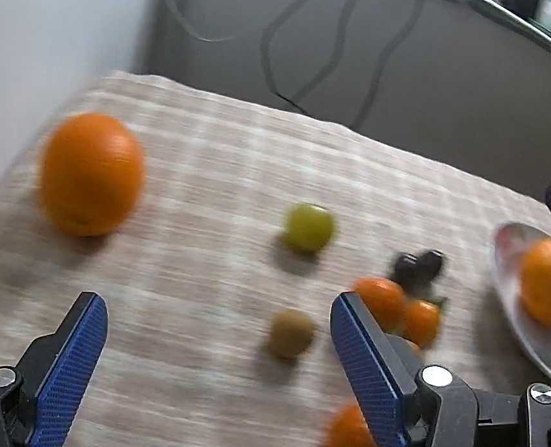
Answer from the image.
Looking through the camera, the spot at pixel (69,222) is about 0.191 m away.
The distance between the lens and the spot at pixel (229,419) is 0.165 m.
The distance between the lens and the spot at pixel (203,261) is 0.226 m.
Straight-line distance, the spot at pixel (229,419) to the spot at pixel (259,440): 0.017 m.
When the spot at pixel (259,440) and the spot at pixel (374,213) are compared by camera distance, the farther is the spot at pixel (374,213).
